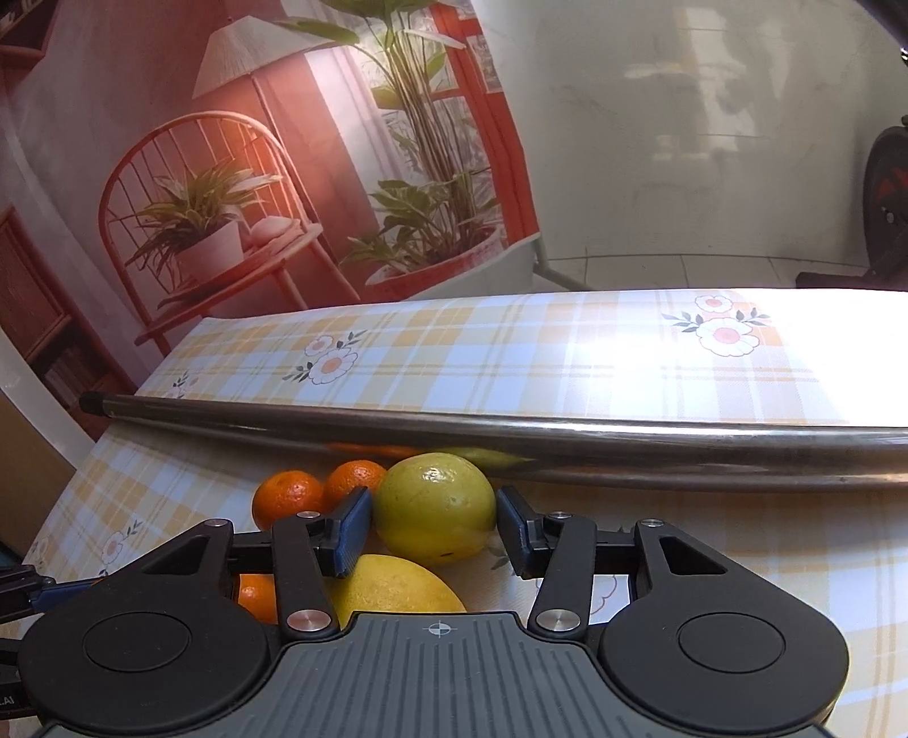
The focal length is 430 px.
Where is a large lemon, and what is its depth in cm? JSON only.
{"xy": [433, 503], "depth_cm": 13.1}
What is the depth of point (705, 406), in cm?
17.5
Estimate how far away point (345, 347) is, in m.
0.319
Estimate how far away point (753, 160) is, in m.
0.760
